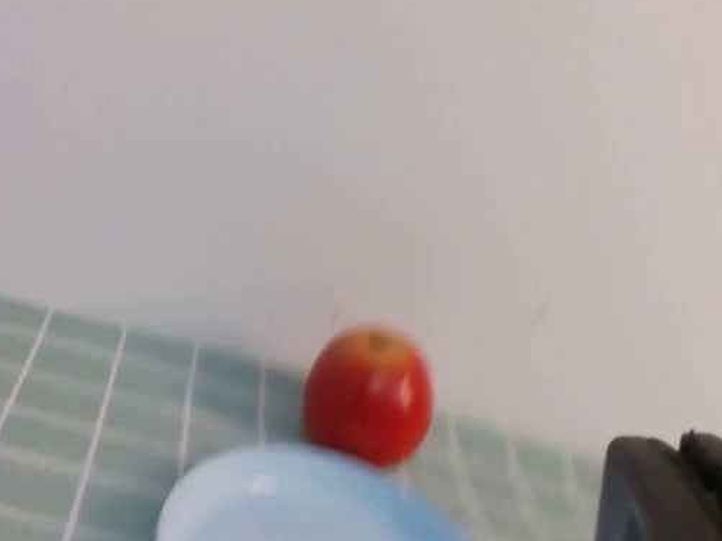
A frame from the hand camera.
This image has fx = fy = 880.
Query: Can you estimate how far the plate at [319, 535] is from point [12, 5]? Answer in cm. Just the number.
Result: 35
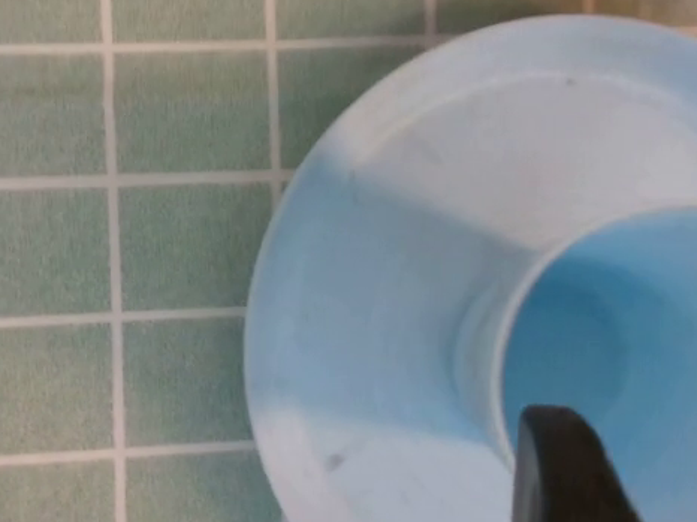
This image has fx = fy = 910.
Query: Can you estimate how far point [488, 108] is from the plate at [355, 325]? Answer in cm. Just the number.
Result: 8
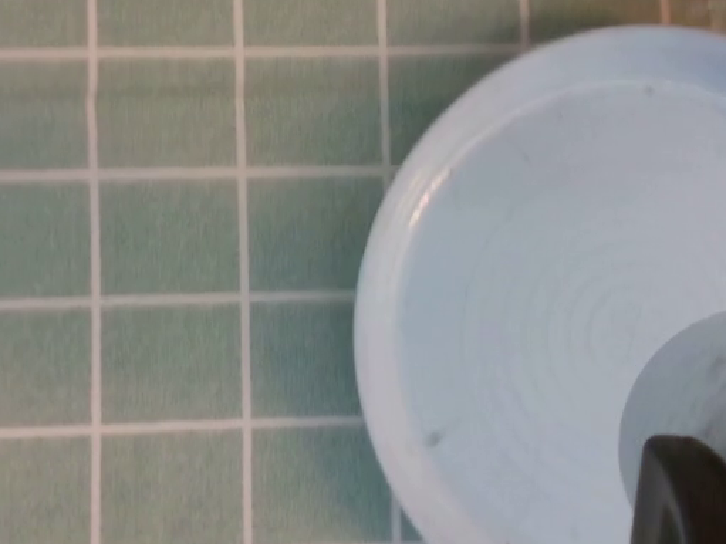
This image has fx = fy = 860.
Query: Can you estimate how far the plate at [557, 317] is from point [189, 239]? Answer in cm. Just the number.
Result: 13
